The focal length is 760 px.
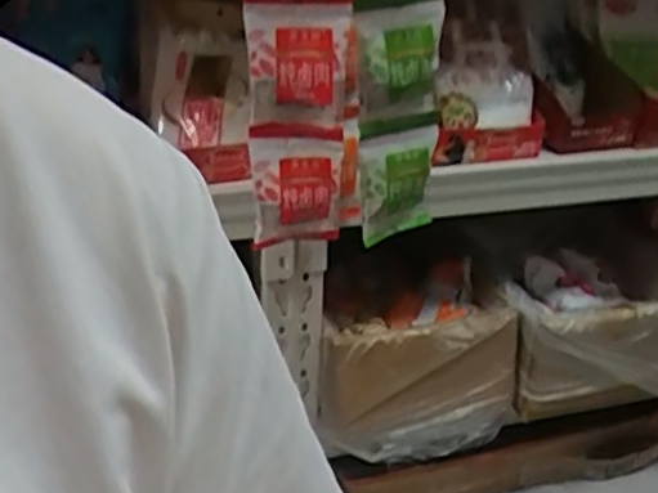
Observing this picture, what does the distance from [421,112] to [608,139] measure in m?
0.330

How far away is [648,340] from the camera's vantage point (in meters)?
1.056

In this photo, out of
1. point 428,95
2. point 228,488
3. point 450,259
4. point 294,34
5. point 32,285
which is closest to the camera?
point 32,285

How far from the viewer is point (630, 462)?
125.9 centimetres

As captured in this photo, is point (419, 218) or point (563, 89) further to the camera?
point (563, 89)

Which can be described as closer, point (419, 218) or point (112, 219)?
point (112, 219)

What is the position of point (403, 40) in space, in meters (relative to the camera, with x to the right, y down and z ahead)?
(0.068, -0.186, 0.691)

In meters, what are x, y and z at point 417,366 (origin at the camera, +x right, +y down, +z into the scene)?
(0.115, 0.155, 0.983)

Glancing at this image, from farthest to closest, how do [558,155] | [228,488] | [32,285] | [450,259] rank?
1. [450,259]
2. [558,155]
3. [228,488]
4. [32,285]

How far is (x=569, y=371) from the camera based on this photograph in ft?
3.402

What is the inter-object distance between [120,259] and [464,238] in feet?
3.202

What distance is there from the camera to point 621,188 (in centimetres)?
101.5

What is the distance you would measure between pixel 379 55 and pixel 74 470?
0.566 meters

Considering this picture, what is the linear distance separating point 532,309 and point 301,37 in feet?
1.721

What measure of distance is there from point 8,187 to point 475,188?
888 millimetres

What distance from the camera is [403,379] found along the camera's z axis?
0.983 meters

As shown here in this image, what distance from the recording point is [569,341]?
100.0 centimetres

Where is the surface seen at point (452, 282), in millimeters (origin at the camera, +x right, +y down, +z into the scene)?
(182, 53, 1116)

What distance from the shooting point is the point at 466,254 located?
113.5cm

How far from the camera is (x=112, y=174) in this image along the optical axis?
7.54 inches

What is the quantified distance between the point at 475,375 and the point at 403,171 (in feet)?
1.240

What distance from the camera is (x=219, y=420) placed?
233 mm

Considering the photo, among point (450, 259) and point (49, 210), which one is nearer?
point (49, 210)
